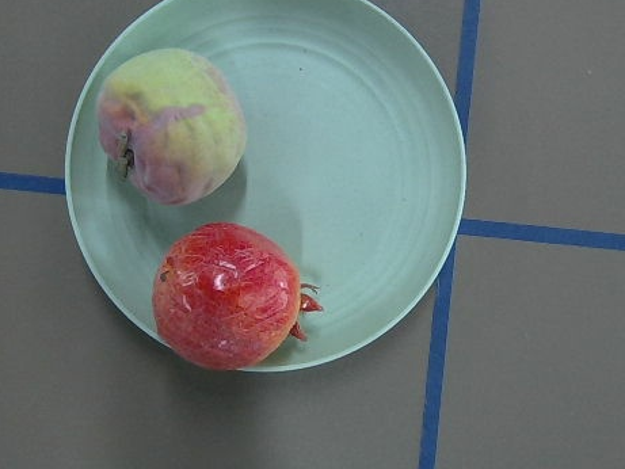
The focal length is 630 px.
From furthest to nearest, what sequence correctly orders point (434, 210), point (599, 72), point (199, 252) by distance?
point (599, 72) > point (434, 210) > point (199, 252)

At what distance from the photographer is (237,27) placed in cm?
38.2

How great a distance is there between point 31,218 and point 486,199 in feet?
0.926

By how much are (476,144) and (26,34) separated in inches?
11.37

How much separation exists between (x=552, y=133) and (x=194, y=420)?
0.287 meters

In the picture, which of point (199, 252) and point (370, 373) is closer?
point (199, 252)

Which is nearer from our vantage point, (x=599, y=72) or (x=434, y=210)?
(x=434, y=210)

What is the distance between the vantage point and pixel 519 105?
15.59 inches

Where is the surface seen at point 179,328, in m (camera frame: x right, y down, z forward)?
(-0.066, 0.047, 0.312)

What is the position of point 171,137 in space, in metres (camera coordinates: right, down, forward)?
(-0.070, -0.048, 0.314)

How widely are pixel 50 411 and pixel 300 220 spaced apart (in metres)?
0.192

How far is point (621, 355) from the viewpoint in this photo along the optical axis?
1.275 ft

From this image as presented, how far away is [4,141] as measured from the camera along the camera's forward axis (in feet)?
1.278

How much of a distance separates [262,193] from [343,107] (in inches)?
2.88

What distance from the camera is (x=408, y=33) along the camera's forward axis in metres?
0.397

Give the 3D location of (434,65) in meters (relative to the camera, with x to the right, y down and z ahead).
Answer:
(0.071, -0.099, 0.367)

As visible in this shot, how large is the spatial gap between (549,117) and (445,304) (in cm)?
13.6

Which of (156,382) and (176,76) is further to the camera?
(156,382)

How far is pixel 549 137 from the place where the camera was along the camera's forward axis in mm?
395

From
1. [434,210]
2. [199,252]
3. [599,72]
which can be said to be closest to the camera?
[199,252]

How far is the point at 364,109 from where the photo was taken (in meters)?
0.388

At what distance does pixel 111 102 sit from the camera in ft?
1.040

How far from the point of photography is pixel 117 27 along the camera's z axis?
0.394 m
